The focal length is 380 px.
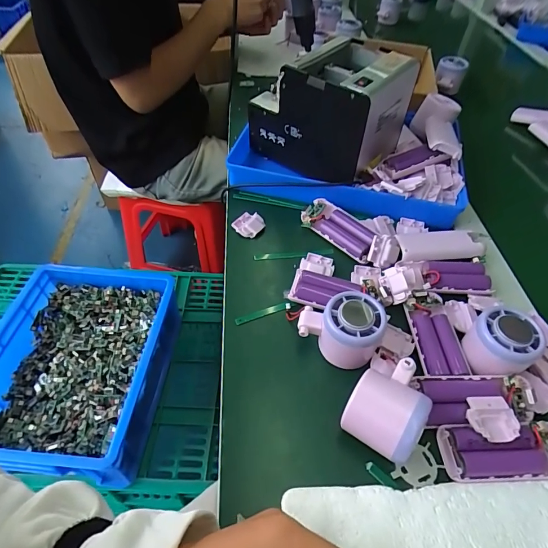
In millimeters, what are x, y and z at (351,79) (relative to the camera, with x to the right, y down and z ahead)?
(87, -218, 421)

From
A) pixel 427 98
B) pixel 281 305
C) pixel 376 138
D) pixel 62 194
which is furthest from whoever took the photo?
pixel 62 194

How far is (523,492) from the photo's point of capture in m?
0.29

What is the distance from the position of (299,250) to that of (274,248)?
2.9cm

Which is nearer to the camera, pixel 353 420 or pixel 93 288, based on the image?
pixel 353 420

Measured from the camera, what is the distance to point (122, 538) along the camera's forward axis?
0.734 ft

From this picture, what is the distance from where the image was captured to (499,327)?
334 mm

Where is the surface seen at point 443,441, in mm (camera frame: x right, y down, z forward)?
(141, 139, 313)

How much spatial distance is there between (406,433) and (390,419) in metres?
0.01

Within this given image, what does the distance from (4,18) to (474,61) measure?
7.539 ft

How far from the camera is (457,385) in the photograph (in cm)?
32.4

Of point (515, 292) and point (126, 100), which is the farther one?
point (126, 100)

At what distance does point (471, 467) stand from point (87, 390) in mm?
551

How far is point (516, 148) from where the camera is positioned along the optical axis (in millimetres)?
692

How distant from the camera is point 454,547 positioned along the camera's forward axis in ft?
0.86

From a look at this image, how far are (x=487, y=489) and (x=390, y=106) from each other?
400 mm

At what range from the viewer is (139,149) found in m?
0.78

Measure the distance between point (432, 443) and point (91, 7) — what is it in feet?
2.45

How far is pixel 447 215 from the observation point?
18.57 inches

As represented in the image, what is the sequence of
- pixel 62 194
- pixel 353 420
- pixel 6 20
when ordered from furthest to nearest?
pixel 6 20 → pixel 62 194 → pixel 353 420

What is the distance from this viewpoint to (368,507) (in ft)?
0.91

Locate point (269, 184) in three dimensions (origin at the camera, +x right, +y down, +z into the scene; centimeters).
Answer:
(-0.6, -11.7, 49.5)

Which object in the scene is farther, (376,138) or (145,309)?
(145,309)
